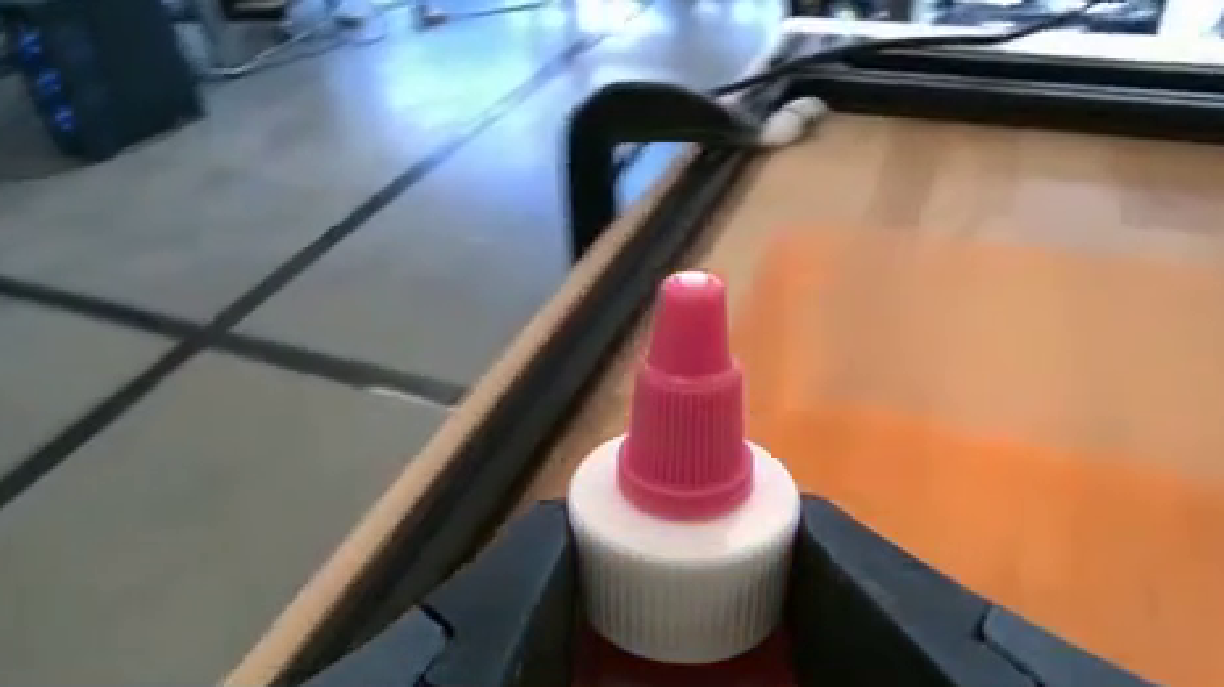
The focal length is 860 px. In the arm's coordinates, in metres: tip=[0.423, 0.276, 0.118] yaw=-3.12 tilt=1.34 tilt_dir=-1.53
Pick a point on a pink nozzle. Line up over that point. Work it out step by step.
Pink nozzle: at (688, 467)
Where the gripper would land: (687, 541)
Error right in the image ≈ 0.001 m
Error up in the image ≈ -0.009 m (as if seen from straight overhead; perspective puts the point's pixel above the landing spot)
Image right, in the arm's axes = (cos(yaw), sin(yaw)) = (cos(-3.12), sin(-3.12)) = (-1.000, -0.022)
Image up, in the arm's axes = (-sin(yaw), cos(yaw)) = (0.022, -1.000)
Move = error right × image right + error up × image up = 0.001 × (-1.000, -0.022) + (-0.009) × (0.022, -1.000) = (-0.001, 0.009) m
New position = tip + move = (0.423, 0.276) + (-0.001, 0.009) = (0.422, 0.285) m
Distance to move = √((-0.001)² + 0.009²) = 0.009 m
Lined up to begin with (within 0.02 m)? 0.009 < 0.02, so yes
